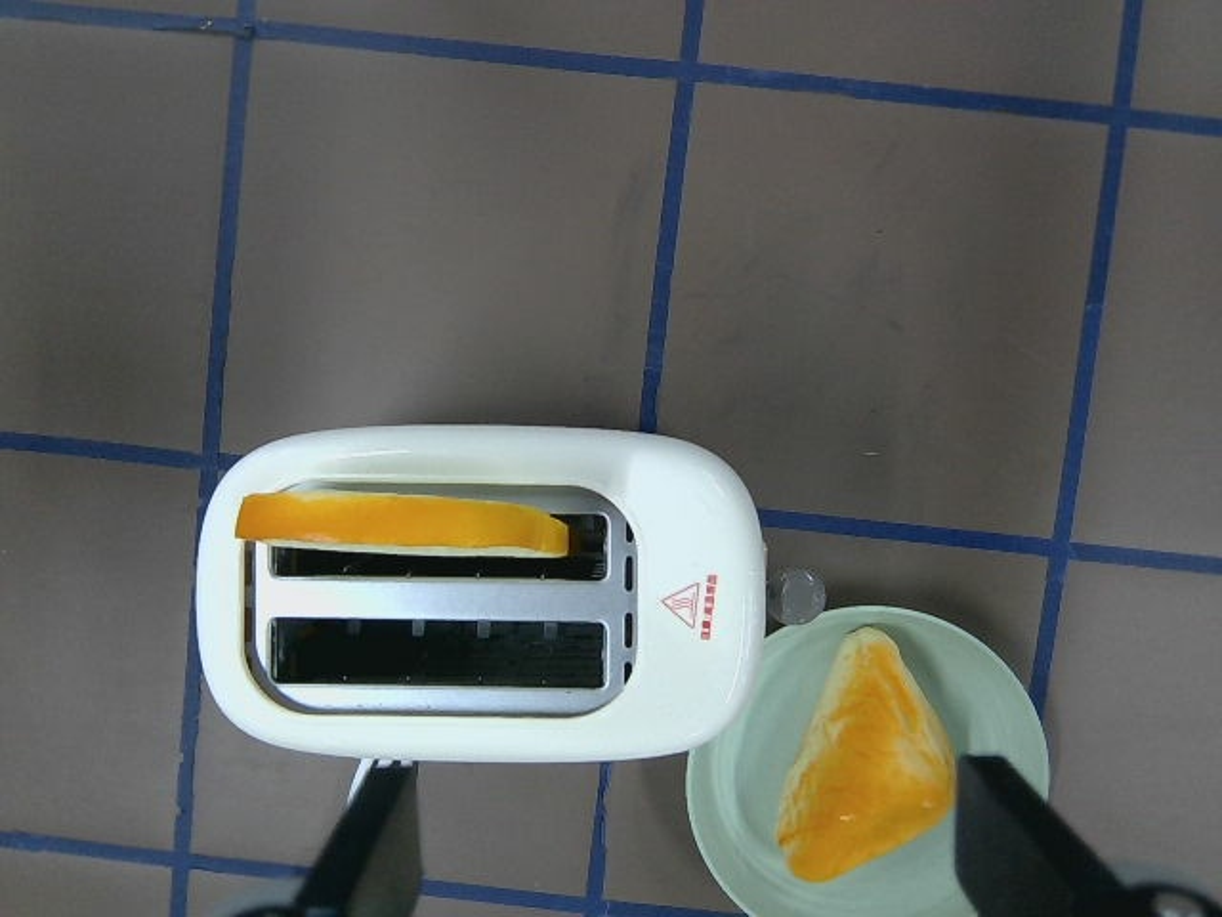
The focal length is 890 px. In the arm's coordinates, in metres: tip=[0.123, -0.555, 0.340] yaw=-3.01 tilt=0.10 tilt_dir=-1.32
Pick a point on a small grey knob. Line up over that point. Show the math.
Small grey knob: pixel (795, 591)
Spot straight below the gripper: (653, 603)
Offset right in the picture ≈ 0.057 m
Offset up in the picture ≈ -0.001 m
Picture right, in the arm's axes = (cos(yaw), sin(yaw)) = (cos(-3.01), sin(-3.01)) = (-0.991, -0.131)
Picture up, in the arm's axes = (-sin(yaw), cos(yaw)) = (0.131, -0.991)
Move = offset right × picture right + offset up × picture up = 0.057 × (-0.991, -0.131) + (-0.001) × (0.131, -0.991) = (-0.057, -0.006) m
New position = tip + move = (0.123, -0.555) + (-0.057, -0.006) = (0.066, -0.561) m
Distance to move = √((-0.057)² + (-0.006)²) = 0.057 m
Lined up already (within 0.02 m)? 0.057 ≥ 0.02, so no
